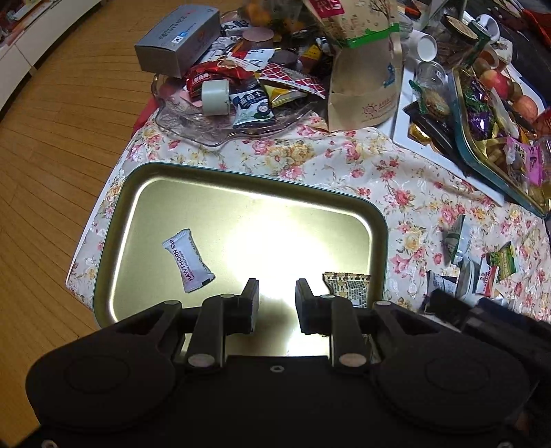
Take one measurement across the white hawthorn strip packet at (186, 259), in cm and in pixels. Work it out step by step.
Actual span ≈ 6.5 cm
Endpoints: (173, 235), (202, 288)
Span in the image = √((202 − 173)² + (288 − 235)²) = 60 px
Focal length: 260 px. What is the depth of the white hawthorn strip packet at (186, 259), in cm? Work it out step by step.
Depth = focal length × actual span / span in the image = 260 × 6.5 / 60 = 28.2 cm
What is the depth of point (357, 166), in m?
0.300
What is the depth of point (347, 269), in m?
0.276
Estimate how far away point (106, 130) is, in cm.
65.9
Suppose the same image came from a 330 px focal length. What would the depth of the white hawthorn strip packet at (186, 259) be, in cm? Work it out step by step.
Depth = focal length × actual span / span in the image = 330 × 6.5 / 60 = 35.8 cm
